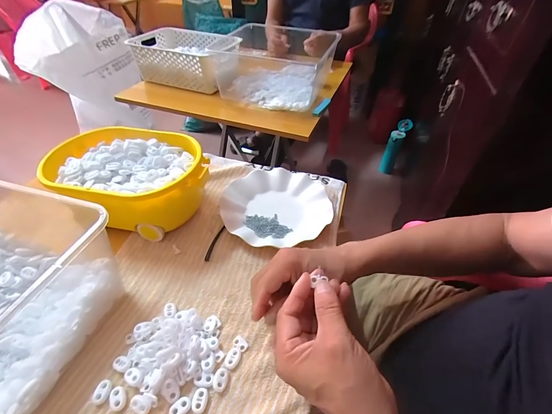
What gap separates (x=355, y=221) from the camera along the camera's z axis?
46.01 inches

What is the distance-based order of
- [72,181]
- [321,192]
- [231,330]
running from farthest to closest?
[321,192] > [72,181] > [231,330]

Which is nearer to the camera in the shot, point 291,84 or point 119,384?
point 119,384

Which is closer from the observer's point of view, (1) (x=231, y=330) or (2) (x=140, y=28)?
(1) (x=231, y=330)

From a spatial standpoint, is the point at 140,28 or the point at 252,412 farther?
the point at 140,28

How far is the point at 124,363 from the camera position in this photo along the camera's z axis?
0.317 metres

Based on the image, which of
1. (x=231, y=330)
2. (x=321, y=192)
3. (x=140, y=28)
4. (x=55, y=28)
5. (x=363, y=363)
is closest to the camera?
(x=363, y=363)

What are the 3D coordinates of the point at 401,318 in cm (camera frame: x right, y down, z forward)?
(18.6, 16.5, 42.0)

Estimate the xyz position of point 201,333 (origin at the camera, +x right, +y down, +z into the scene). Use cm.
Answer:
(-9.0, 15.3, 34.4)

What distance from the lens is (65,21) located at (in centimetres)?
111.8

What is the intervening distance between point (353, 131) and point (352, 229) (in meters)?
0.919

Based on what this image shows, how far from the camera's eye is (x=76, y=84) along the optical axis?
1.169m

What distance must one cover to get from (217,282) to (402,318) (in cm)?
27.5

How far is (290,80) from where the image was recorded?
0.923 metres

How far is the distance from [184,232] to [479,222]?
426 mm

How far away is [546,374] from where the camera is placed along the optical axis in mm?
209

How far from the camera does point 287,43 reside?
1.106 m

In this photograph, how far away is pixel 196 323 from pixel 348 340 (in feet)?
0.664

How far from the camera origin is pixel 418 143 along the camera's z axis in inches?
53.45

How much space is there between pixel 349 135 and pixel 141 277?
1.630 meters

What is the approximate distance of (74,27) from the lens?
3.734 feet

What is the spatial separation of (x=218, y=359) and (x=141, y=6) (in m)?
2.536

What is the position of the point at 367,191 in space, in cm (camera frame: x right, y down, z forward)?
(42.2, -7.4, 131.3)
